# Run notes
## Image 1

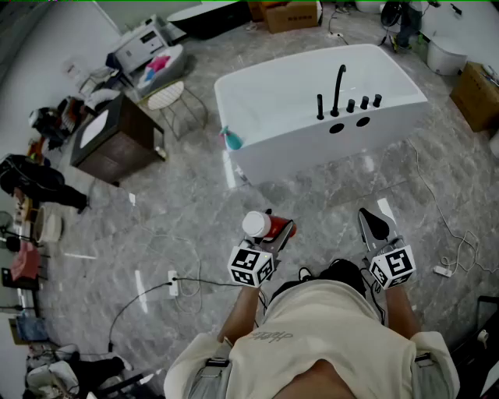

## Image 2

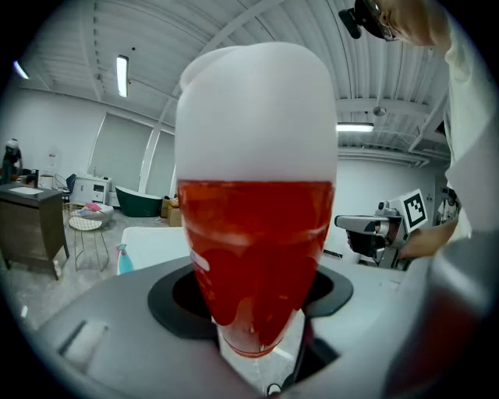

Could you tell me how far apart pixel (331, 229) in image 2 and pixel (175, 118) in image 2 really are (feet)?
16.9
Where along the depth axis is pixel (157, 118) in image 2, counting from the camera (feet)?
7.6
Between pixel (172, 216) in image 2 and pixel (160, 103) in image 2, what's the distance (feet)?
9.1
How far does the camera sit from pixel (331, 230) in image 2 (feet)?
8.3
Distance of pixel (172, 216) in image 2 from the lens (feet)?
7.9
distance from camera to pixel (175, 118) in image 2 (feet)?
8.7
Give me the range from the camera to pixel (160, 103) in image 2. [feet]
6.3
